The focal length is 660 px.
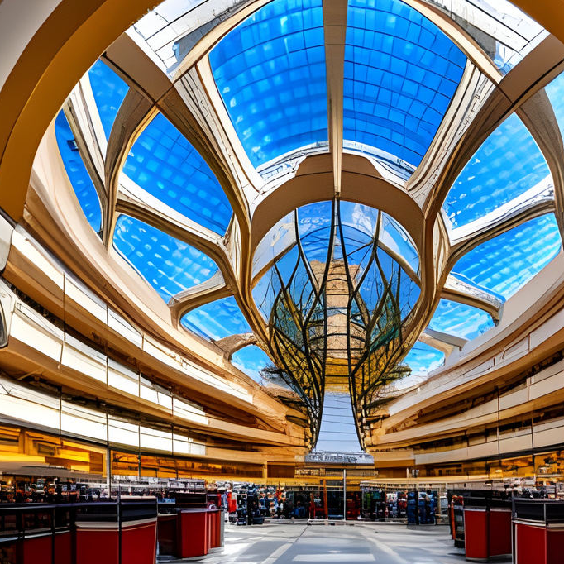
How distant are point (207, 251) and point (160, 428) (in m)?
9.95

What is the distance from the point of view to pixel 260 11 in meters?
14.3

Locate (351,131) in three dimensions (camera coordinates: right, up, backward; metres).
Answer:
(2.18, 4.71, -20.62)

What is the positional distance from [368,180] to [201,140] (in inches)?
315

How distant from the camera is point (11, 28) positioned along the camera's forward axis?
7869 mm

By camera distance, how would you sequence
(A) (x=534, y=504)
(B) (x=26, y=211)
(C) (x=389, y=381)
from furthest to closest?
(C) (x=389, y=381), (B) (x=26, y=211), (A) (x=534, y=504)

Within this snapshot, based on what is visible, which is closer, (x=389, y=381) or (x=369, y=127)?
(x=369, y=127)

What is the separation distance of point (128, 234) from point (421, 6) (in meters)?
12.9

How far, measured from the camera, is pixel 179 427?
113 ft

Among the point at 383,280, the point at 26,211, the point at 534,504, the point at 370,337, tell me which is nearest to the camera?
the point at 534,504

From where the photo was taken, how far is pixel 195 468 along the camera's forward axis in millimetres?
40604

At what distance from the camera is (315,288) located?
35.6 m

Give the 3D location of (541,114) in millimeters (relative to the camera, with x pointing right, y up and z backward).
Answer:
(6205, 4013, -15368)

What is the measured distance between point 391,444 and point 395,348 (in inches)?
566

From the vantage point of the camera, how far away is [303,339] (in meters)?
40.8

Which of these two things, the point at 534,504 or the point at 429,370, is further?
the point at 429,370

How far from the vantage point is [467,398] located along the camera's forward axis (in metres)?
34.6

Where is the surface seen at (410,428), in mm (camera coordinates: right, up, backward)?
(9038, -10296, -45997)

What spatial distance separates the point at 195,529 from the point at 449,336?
2727cm

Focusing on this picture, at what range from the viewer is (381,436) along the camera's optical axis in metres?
53.8

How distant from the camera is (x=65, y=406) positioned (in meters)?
14.0

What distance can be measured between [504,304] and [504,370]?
2.94m

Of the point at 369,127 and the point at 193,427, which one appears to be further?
the point at 193,427
